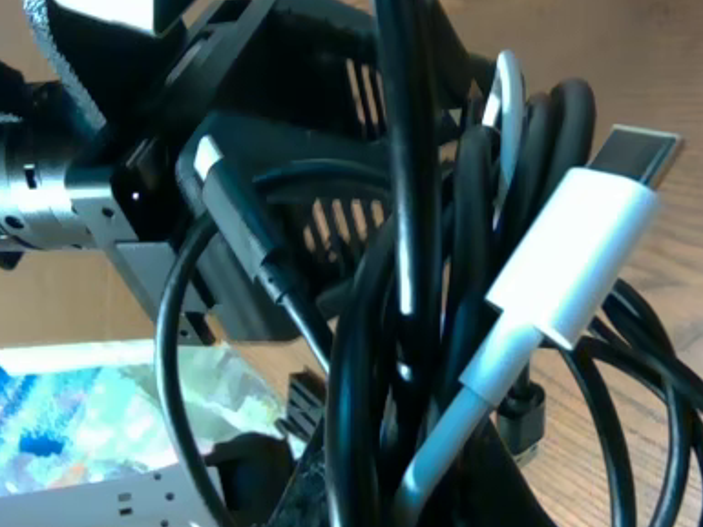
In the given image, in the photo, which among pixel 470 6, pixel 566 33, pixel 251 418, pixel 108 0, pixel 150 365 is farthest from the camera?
pixel 251 418

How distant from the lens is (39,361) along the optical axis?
93.0 centimetres

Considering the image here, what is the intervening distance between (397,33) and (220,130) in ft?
0.243

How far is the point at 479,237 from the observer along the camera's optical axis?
8.8cm

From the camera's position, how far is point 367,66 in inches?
7.36

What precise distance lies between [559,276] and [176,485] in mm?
437

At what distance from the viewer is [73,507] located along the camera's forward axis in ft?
1.361

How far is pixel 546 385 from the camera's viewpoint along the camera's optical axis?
0.381 m

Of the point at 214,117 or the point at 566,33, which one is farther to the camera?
the point at 566,33

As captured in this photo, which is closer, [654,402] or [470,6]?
[654,402]

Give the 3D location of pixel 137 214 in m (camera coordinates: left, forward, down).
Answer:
(0.052, 0.146, -0.012)

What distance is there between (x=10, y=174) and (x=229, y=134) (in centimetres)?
7.7

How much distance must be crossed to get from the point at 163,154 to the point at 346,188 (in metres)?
0.049

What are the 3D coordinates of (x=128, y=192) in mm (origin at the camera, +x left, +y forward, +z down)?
(53, 143, -17)

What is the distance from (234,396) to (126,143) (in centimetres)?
99.1

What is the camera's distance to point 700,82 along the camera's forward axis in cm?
28.6

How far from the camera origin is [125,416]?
3.317 ft

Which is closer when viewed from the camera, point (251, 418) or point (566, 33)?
point (566, 33)

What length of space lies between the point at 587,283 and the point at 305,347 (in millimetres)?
662

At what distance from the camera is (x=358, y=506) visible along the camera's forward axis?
6.7cm

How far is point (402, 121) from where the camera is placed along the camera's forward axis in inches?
2.94

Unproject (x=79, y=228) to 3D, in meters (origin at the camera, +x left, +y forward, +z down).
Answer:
(0.077, 0.171, -0.010)

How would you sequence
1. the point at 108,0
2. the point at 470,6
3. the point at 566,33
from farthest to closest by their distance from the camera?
the point at 470,6 > the point at 566,33 > the point at 108,0
